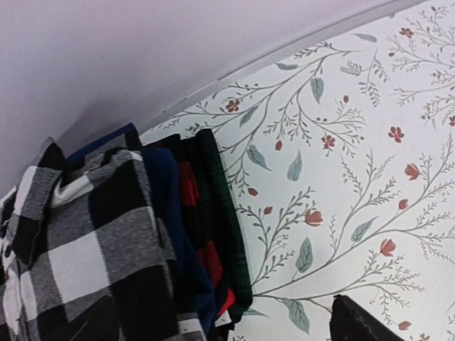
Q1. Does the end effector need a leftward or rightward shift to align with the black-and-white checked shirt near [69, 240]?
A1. Left.

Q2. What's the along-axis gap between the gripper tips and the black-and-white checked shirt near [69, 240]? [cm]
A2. Around 4.9 centimeters.

